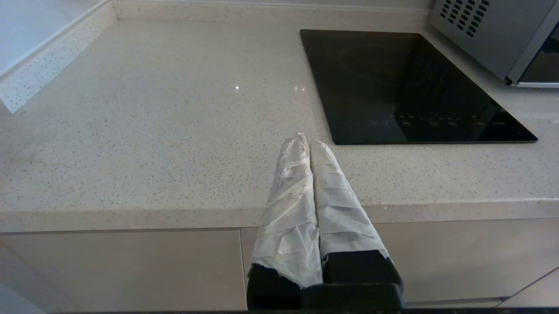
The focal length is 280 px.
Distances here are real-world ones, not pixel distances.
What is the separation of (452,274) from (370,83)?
34.6 centimetres

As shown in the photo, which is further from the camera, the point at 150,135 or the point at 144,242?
the point at 150,135

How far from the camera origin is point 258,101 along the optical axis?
465mm

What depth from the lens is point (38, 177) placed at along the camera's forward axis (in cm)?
32.6

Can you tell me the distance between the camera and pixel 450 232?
0.360 meters

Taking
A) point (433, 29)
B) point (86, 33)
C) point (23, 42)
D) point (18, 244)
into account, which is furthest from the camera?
point (433, 29)

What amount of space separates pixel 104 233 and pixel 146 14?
62.9cm

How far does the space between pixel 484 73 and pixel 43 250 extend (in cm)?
78.5

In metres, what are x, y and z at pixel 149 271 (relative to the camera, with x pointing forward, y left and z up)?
(0.359, 0.166, -0.142)

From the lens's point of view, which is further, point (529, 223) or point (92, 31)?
point (92, 31)

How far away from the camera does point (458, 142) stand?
16.04 inches

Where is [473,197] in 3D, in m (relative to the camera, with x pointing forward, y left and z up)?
(0.336, -0.231, -0.044)

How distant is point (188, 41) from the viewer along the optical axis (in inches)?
24.79

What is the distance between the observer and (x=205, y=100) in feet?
1.503

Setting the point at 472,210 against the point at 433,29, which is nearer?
the point at 472,210

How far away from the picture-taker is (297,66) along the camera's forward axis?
0.565 meters

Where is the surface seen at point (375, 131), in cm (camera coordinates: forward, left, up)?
(41.6, -14.0, 4.3)

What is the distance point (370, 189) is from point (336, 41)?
0.445 meters

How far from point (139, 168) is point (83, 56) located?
0.379 m

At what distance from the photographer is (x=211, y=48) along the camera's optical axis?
61.2cm

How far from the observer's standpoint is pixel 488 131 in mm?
428

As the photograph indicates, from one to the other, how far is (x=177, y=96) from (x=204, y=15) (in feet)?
1.229

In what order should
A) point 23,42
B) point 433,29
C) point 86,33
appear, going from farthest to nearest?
1. point 433,29
2. point 86,33
3. point 23,42
